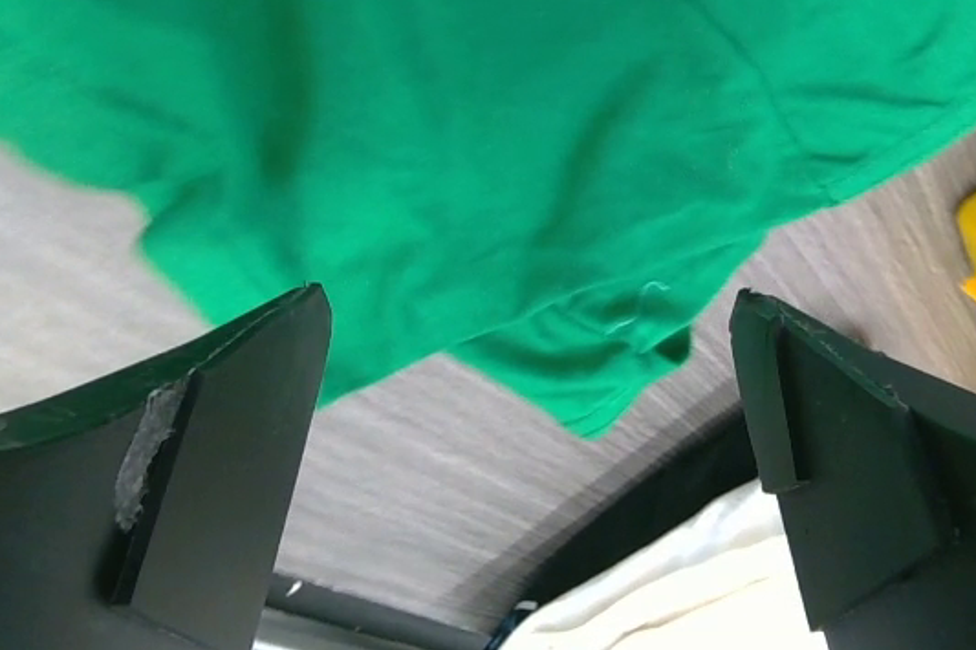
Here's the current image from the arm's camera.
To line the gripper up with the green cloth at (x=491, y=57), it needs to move 1.0 cm left.
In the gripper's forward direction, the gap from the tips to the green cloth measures 5.9 cm.
